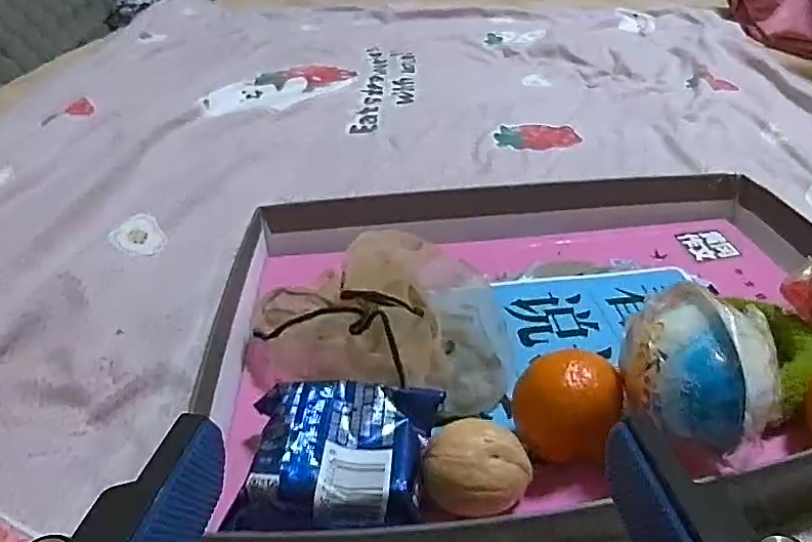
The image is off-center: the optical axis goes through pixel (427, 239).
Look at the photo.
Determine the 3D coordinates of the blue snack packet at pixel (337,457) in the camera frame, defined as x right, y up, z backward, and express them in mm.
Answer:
(-26, -61, -186)
